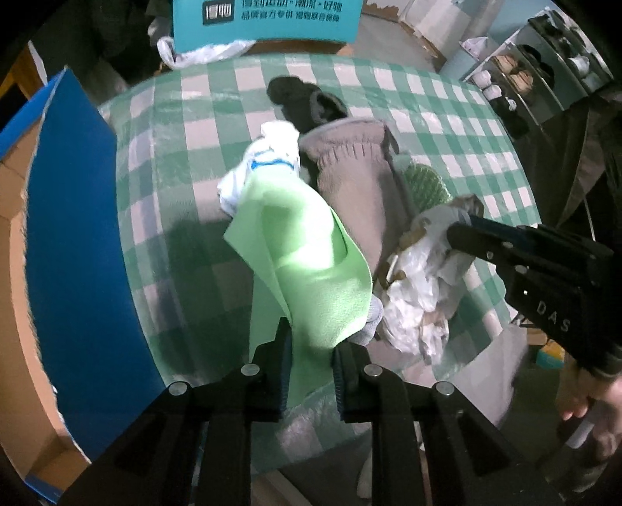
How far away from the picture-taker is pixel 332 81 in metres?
0.224

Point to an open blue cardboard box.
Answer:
[78,253]

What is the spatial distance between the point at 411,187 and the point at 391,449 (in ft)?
0.787

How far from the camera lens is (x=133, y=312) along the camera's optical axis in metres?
0.144

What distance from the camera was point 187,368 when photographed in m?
0.146

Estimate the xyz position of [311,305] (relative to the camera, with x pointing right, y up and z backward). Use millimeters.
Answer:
(1, -20, -107)

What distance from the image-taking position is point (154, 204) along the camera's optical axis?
0.154 meters

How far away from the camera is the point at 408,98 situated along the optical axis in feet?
0.835

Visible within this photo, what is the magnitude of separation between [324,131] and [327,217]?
0.259 feet

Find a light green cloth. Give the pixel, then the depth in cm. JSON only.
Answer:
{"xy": [303, 241], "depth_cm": 12.5}

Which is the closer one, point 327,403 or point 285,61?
point 327,403

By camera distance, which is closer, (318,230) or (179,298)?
(318,230)

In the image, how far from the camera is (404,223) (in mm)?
181

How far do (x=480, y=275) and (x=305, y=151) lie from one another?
0.245 meters

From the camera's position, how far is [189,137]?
17.3cm

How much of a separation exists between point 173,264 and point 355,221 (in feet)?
0.444

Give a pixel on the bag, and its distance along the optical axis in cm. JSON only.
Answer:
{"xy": [412, 296], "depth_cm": 13.8}

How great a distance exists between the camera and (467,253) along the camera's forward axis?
128 millimetres

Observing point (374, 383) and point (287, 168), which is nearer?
point (374, 383)

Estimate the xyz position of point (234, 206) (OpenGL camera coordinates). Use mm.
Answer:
(-53, 40, -160)
